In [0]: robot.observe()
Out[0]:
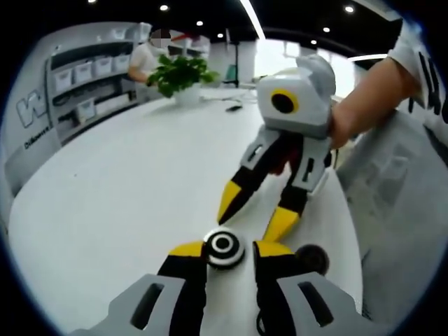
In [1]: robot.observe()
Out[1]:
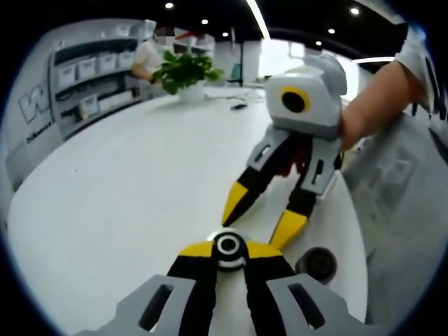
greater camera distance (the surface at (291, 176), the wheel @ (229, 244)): the surface at (291, 176)
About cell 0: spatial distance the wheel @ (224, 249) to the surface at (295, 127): 0.137 m
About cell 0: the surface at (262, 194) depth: 0.205 m
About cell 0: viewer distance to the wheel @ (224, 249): 0.121 m
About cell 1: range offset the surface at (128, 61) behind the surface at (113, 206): 1.154 m
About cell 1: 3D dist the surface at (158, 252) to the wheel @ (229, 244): 0.075 m
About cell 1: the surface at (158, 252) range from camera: 0.125 m
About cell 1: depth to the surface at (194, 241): 0.140 m
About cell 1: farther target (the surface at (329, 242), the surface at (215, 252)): the surface at (329, 242)
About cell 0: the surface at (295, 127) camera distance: 0.137 m
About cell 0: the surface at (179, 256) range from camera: 0.088 m
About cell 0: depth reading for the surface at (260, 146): 0.172 m
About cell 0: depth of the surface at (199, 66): 0.592 m
